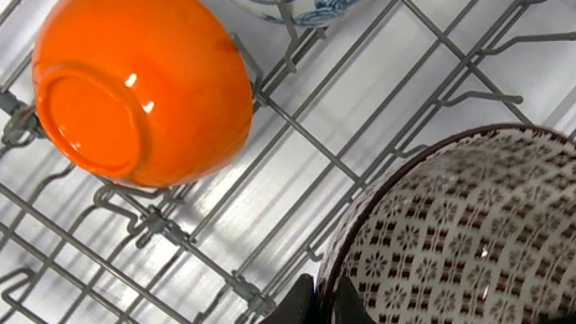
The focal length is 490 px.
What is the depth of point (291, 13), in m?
0.250
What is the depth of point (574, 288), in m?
0.183
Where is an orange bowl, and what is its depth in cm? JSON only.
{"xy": [143, 76], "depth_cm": 21.7}
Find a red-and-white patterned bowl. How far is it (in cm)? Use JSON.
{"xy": [497, 250], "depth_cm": 19.7}
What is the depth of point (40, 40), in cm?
22.7
